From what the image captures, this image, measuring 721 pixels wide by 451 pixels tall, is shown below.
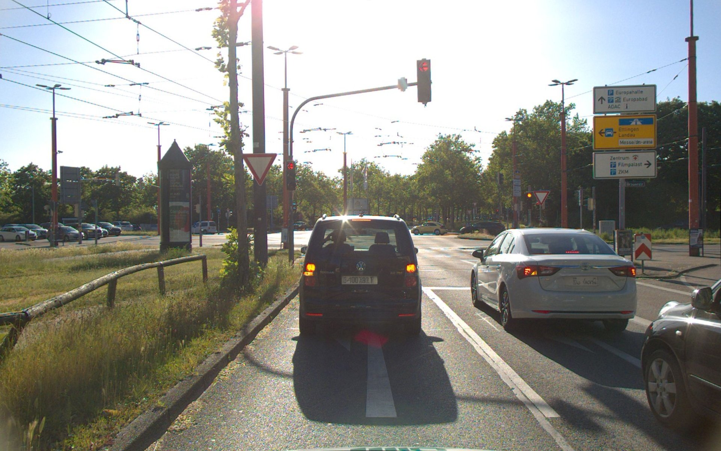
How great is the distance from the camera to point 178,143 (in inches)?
1200

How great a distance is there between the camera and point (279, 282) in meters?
13.3

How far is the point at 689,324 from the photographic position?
179 inches

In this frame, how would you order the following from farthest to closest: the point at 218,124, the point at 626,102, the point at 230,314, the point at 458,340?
the point at 626,102 → the point at 218,124 → the point at 230,314 → the point at 458,340

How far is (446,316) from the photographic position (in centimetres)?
1016

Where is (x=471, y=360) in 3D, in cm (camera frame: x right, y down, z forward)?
(121, 152, 696)

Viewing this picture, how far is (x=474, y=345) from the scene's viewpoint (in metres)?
7.74

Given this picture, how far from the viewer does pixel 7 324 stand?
5.09 meters

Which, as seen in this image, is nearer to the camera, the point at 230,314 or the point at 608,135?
the point at 230,314

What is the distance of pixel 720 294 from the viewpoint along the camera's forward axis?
420 cm

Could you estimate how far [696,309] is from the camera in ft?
14.8

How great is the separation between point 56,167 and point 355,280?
163 ft

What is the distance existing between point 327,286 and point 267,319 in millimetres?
1565

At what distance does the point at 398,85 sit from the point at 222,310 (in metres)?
9.87

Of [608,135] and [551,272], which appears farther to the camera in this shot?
[608,135]

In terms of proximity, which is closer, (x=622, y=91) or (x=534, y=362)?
(x=534, y=362)

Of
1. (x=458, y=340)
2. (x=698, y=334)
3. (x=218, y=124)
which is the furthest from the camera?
(x=218, y=124)

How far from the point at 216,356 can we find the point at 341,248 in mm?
3628

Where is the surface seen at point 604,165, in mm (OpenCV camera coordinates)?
(8820, -1979, 22438)

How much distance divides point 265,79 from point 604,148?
1369cm

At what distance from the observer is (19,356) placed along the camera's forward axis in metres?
4.53

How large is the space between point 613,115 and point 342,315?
58.8 feet

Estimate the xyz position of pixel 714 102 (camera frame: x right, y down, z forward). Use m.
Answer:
(37.06, -12.11, 64.49)
